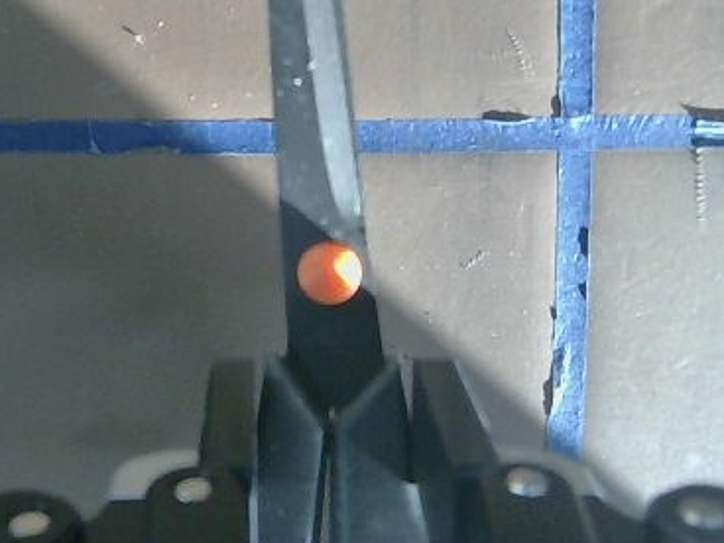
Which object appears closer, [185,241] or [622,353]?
[185,241]

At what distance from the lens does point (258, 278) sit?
0.283 meters

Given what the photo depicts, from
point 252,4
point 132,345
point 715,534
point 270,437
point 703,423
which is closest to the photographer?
point 715,534

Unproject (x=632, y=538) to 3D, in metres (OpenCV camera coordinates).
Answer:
(0.031, 0.031, 0.114)

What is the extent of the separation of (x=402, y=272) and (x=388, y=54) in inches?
2.63

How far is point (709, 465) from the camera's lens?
0.311 metres

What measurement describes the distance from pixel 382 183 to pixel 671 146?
8.8 cm

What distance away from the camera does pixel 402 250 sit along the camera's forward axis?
0.935ft

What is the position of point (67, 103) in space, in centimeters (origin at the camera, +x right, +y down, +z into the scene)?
(-8.8, -5.0, 26.5)

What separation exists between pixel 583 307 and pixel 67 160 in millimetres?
165

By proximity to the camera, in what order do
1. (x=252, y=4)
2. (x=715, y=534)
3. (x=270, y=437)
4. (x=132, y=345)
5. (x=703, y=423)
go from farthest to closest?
1. (x=703, y=423)
2. (x=132, y=345)
3. (x=252, y=4)
4. (x=270, y=437)
5. (x=715, y=534)

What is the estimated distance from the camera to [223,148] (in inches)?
10.73

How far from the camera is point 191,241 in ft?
0.913

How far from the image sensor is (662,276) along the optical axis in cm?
29.4

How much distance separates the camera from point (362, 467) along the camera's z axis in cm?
14.6

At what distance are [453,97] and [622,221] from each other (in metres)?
0.065

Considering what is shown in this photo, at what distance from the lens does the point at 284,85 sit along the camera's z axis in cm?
14.4

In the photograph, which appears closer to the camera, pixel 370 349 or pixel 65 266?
pixel 370 349

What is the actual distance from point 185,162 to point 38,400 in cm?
9.0

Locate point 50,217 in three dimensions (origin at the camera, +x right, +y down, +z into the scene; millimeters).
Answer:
(-95, -16, 273)

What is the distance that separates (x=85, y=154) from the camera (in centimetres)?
26.9

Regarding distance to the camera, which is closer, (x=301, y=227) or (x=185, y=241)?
(x=301, y=227)

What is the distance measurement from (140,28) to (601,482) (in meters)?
0.203
